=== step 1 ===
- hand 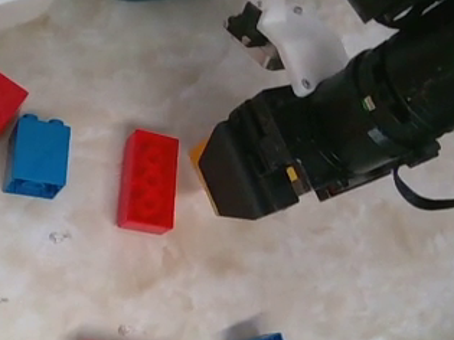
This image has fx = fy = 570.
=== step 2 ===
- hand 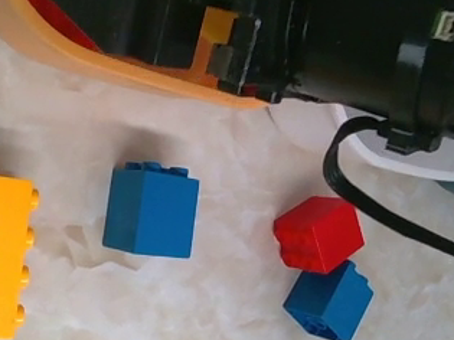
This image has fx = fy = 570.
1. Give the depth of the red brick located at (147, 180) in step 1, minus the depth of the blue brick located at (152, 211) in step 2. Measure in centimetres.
10.9
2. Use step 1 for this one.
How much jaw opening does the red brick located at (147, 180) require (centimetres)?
3.7
